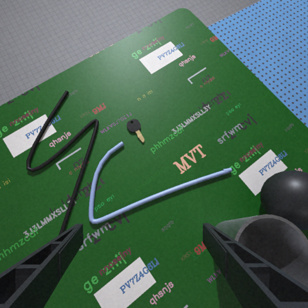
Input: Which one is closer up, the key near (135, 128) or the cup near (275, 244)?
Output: the cup
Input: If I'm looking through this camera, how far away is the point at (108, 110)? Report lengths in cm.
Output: around 27.3 centimetres
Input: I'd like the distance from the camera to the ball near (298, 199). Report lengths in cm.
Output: around 19.8 centimetres
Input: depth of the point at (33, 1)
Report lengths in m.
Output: around 1.381 metres
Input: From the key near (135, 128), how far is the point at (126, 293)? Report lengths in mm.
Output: around 201 millimetres
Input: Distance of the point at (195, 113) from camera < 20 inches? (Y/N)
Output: Y
